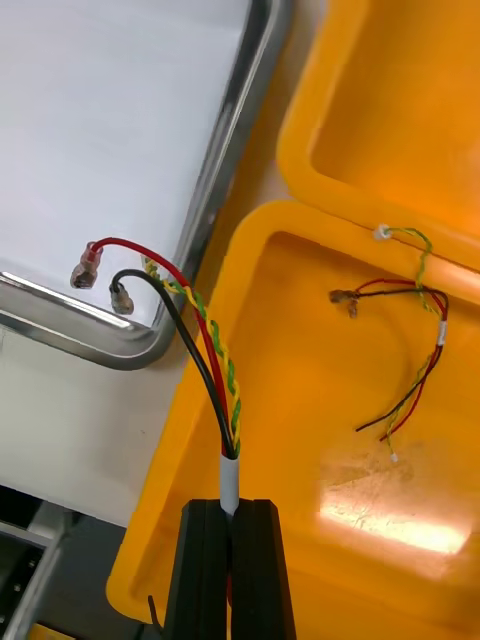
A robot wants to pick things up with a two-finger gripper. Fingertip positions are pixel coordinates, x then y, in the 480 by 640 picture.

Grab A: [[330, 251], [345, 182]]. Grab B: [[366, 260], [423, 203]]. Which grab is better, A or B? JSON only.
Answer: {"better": "B", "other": "misses"}

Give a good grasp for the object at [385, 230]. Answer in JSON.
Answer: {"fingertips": [[391, 270], [417, 204]]}

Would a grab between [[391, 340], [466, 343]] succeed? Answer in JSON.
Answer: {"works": true}

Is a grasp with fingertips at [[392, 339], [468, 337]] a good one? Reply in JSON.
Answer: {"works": true}

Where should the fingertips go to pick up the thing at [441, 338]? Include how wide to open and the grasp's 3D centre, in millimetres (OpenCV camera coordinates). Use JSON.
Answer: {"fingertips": [[409, 346], [451, 344]], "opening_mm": 28, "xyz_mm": [134, 17, 264]}

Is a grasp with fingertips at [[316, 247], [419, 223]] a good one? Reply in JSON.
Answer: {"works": false, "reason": "misses"}

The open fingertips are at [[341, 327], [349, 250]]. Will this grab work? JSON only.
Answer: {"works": true}

